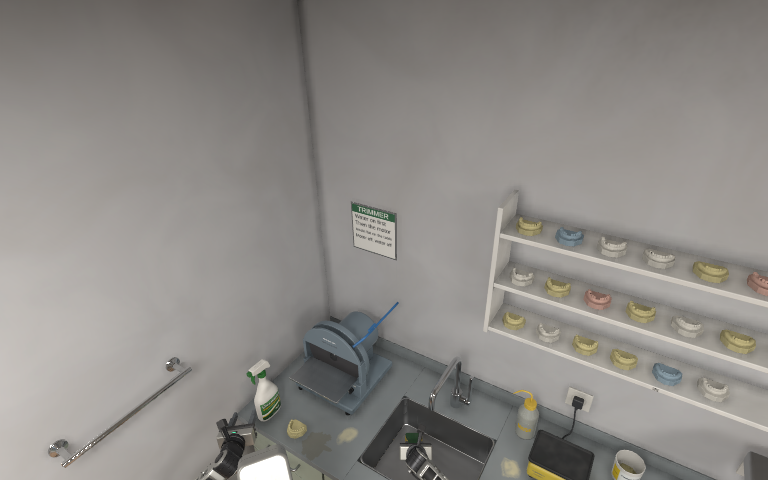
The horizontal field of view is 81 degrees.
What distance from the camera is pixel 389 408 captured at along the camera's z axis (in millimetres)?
1800

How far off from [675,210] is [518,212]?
0.418 meters

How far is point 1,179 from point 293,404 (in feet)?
4.160

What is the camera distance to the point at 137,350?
1.334 m

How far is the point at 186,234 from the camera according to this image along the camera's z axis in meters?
1.376

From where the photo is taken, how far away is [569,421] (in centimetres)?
167.8

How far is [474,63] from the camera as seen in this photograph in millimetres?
1288

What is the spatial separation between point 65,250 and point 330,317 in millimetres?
1275

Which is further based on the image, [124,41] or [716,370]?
[716,370]

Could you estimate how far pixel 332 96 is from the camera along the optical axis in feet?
5.284

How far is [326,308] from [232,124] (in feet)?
3.416

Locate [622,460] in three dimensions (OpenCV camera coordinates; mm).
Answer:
(829, 766, 1554)

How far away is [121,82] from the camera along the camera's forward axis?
3.616ft

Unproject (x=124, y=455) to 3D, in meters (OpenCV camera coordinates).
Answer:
(-0.807, 0.670, 1.391)

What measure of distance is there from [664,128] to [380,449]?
57.69 inches

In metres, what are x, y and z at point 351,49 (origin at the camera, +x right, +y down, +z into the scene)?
(-0.108, -0.632, 1.483)

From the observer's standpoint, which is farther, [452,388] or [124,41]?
[452,388]

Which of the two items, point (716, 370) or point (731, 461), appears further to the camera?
point (731, 461)

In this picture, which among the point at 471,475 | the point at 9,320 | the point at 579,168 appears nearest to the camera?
the point at 9,320

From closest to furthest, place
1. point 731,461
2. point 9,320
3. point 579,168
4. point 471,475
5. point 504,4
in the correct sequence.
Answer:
1. point 9,320
2. point 504,4
3. point 579,168
4. point 731,461
5. point 471,475

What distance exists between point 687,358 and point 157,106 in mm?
1676

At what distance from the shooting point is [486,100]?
4.319ft

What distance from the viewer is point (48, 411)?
1.157m
